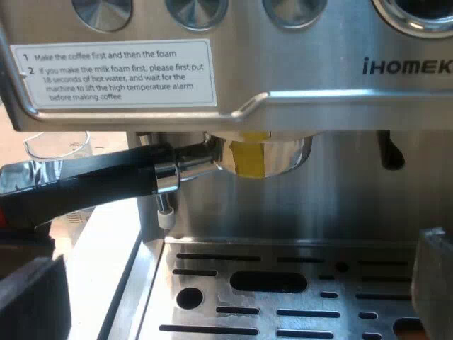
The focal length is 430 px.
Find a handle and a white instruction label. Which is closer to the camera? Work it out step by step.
Handle: pixel (98, 180), depth ~ 20.7 cm
White instruction label: pixel (163, 74), depth ~ 15.1 cm
Compare the depths: 15.1 < 20.7
Answer: white instruction label
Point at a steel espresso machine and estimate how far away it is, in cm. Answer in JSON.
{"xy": [287, 166], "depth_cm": 21.0}
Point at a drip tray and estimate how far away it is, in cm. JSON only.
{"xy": [224, 292], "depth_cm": 31.2}
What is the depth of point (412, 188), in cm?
31.0
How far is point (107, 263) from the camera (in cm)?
34.6
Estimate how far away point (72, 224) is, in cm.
41.6
